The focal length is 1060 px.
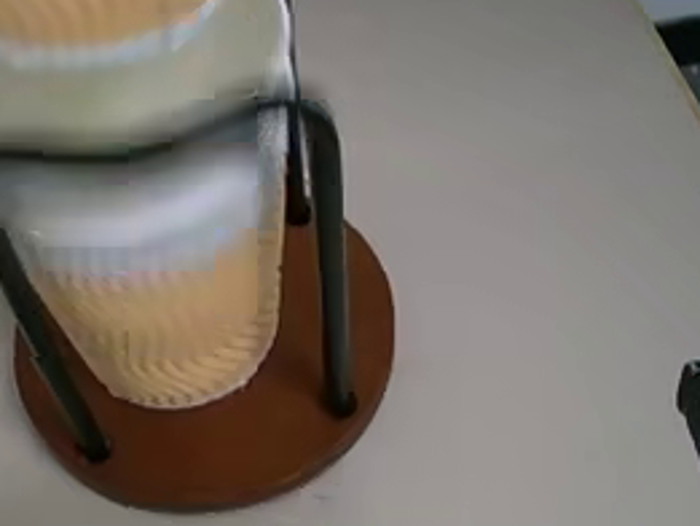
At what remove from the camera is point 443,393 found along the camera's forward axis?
288mm

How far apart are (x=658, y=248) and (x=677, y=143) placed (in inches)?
1.60

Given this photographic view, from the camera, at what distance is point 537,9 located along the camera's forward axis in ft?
1.218

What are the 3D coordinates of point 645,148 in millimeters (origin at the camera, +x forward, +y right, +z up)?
(338, 89, 34)

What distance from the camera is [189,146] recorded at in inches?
6.95

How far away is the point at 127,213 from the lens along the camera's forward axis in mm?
188

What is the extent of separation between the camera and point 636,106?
1.140 ft

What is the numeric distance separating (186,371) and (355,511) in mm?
58

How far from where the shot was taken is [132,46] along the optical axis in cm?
16.4

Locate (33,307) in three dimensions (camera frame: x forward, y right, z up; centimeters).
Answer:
(21.3, -6.6, -0.9)

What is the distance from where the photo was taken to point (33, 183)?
18.3cm

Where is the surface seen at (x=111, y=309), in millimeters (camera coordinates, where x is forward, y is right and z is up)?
(218, -50, -10)

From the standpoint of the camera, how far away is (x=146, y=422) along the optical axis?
0.274m

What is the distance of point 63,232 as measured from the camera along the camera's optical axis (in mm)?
191
